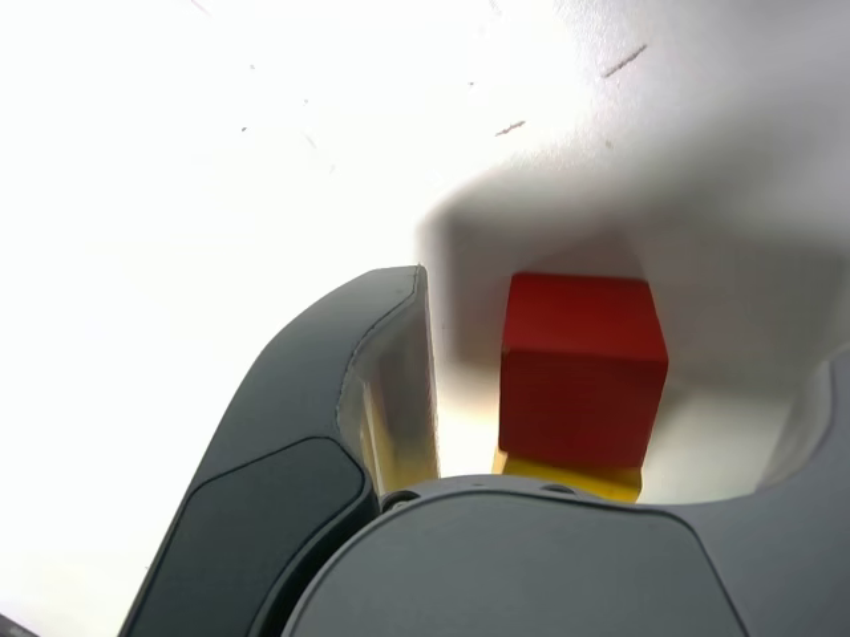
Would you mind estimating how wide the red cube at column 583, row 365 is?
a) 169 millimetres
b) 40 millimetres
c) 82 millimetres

b

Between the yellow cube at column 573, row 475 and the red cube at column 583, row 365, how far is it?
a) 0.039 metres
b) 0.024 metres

a

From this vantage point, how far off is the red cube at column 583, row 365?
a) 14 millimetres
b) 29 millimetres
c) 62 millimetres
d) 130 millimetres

d

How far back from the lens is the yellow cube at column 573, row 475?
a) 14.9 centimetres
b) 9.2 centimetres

a

